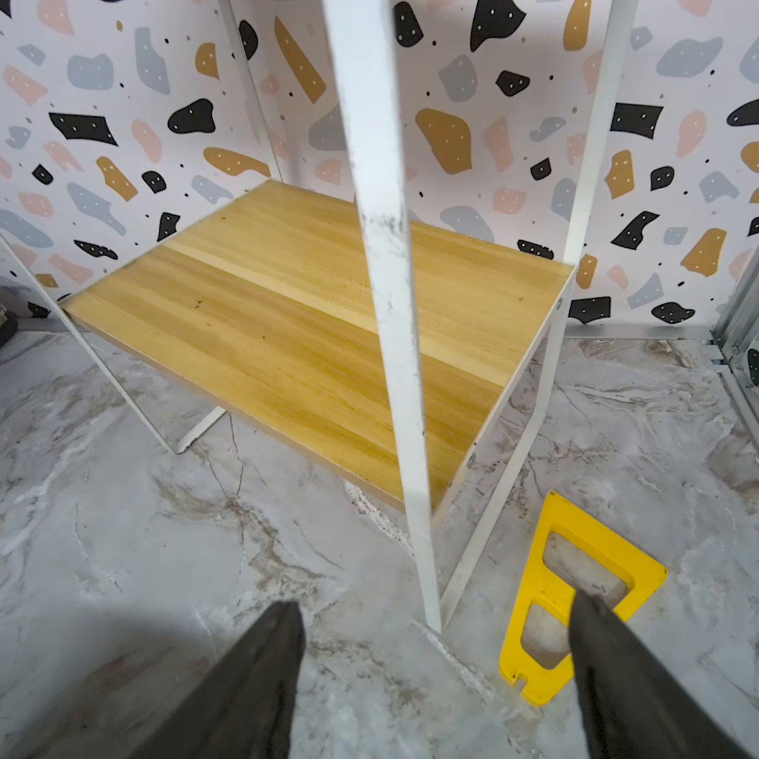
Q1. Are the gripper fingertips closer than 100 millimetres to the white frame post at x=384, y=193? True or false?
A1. True

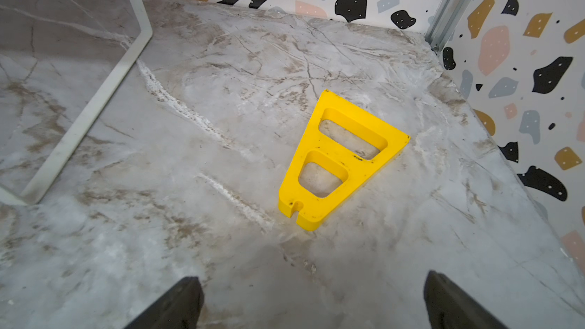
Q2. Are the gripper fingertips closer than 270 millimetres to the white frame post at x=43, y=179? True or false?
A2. True

